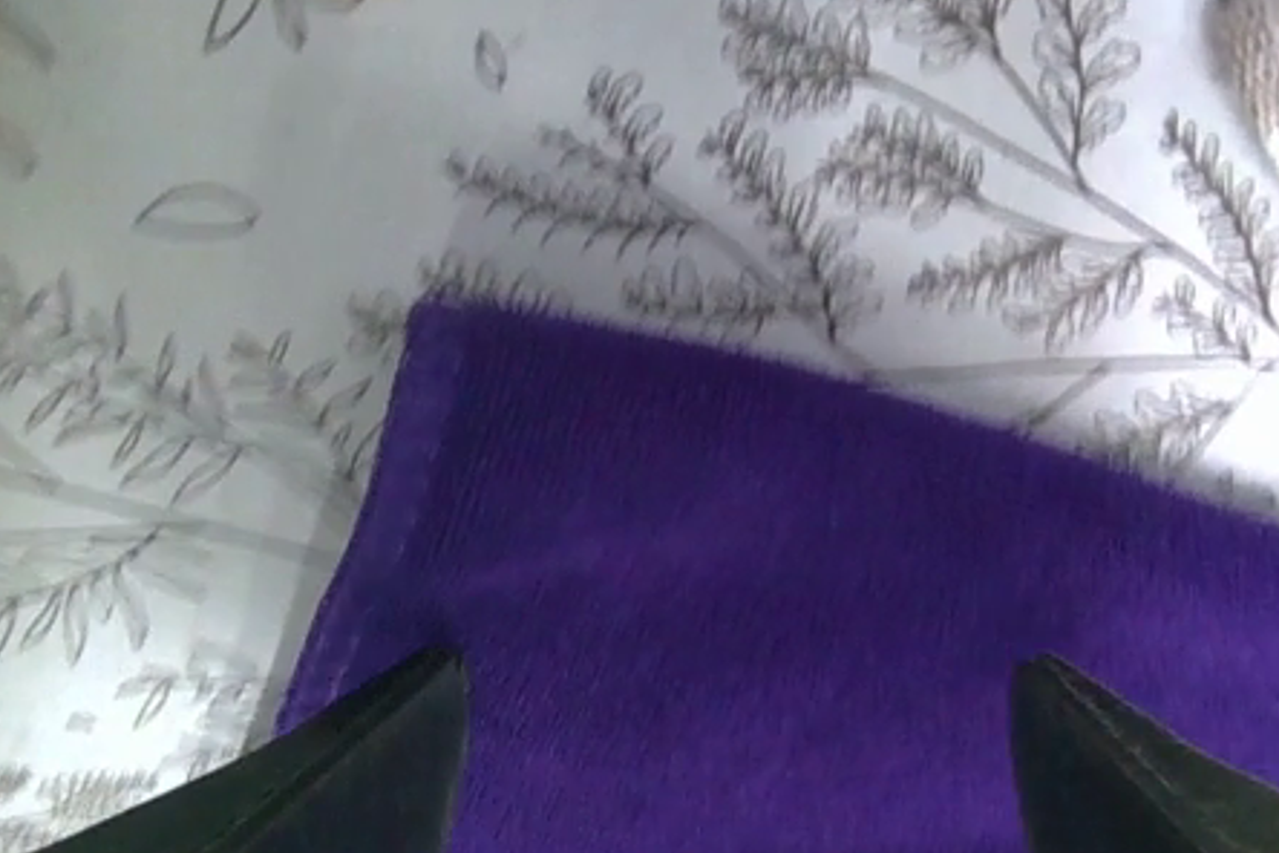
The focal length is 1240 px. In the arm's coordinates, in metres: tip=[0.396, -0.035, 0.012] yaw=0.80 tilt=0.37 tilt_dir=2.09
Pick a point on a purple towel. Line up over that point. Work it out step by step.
Purple towel: at (747, 563)
Where the gripper would land: (731, 651)
Error right in the image ≈ 0.002 m
Error up in the image ≈ 0.012 m
Image right, in the arm's axes = (cos(yaw), sin(yaw)) = (cos(0.80), sin(0.80)) = (0.697, 0.717)
Image up, in the arm's axes = (-sin(yaw), cos(yaw)) = (-0.717, 0.697)
Move = error right · image right + error up · image up = 0.002 · (0.697, 0.717) + 0.012 · (-0.717, 0.697) = (-0.007, 0.010) m
New position = tip + move = (0.396, -0.035) + (-0.007, 0.010) = (0.389, -0.025) m
Distance to move = √((-0.007)² + 0.010²) = 0.012 m
Lined up to begin with (within 0.02 m)? 0.012 < 0.02, so yes
